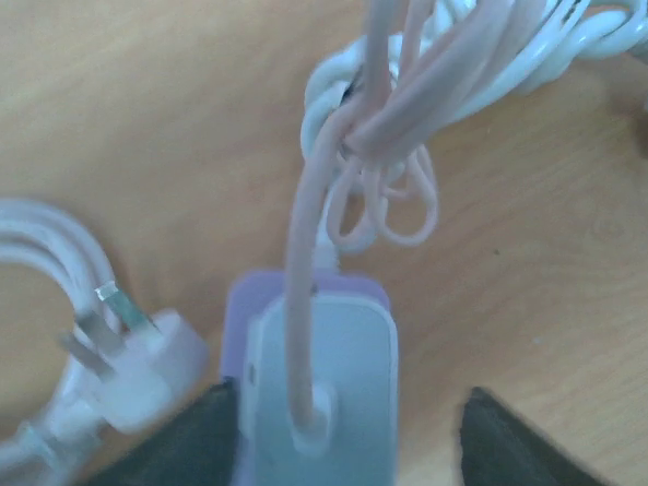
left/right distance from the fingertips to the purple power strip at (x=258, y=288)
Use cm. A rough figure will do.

left 3 centimeters

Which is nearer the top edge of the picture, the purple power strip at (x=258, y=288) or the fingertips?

the purple power strip at (x=258, y=288)

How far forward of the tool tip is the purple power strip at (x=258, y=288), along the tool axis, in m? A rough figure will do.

0.04 meters

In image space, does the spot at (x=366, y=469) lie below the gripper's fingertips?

yes

